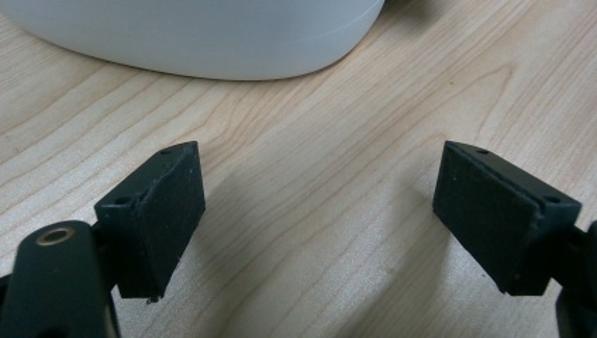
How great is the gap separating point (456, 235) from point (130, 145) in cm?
11.3

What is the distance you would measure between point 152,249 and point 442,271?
0.275 feet

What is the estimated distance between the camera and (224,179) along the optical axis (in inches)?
4.23

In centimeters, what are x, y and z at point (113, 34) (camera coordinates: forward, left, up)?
(11.1, 6.8, 4.9)

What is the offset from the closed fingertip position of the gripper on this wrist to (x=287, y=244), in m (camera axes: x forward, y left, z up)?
(-0.013, 0.013, -0.022)

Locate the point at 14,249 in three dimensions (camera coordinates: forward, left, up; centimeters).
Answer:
(9.6, 9.0, -2.6)

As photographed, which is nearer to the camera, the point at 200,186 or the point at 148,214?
the point at 148,214

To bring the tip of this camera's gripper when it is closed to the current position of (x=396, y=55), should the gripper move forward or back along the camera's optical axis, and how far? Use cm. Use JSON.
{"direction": "forward", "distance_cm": 2.1}

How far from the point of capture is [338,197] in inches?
4.15

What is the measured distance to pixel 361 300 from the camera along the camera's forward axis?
0.092 meters

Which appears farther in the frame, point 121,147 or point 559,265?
point 121,147

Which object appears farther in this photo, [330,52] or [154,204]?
[330,52]

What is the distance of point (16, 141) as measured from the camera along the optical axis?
4.40 inches

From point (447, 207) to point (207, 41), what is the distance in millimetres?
96

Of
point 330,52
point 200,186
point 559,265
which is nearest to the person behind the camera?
point 559,265

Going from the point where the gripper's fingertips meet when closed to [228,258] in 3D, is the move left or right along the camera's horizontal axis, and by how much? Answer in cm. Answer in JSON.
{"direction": "left", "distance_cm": 3.2}

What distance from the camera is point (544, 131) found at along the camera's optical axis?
4.62 inches

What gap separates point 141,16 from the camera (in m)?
0.101

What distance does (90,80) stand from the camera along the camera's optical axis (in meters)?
0.124

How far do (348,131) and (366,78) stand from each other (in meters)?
0.028

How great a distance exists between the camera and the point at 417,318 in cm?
9.0

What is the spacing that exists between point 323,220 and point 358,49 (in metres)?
0.078

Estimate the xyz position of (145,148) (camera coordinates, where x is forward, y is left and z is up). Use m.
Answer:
(0.112, 0.056, 0.008)

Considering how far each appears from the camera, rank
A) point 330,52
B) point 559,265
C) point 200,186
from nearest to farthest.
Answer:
point 559,265, point 200,186, point 330,52

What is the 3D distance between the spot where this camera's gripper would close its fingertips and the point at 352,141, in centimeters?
1.6

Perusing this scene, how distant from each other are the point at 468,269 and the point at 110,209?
0.101m

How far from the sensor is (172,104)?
12.0cm
